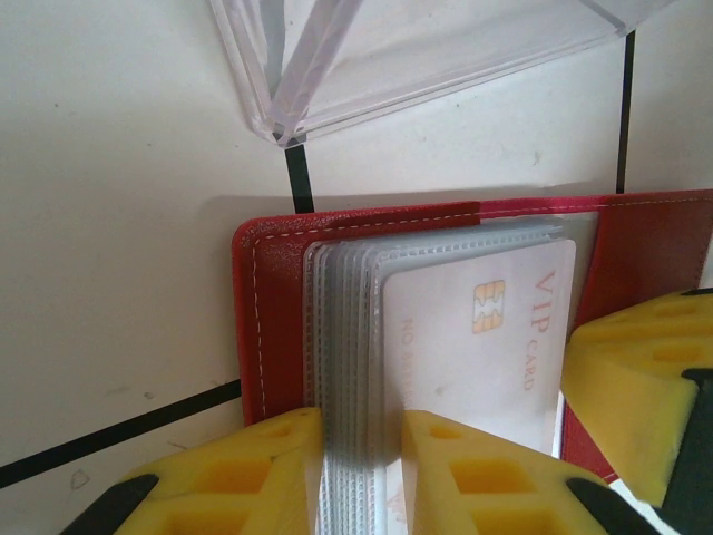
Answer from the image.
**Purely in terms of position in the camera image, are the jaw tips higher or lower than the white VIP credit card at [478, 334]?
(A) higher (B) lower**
B

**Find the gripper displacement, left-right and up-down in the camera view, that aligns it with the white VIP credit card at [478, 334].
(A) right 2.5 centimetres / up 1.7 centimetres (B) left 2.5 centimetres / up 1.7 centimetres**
A

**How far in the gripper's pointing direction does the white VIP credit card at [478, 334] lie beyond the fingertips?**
1.0 centimetres

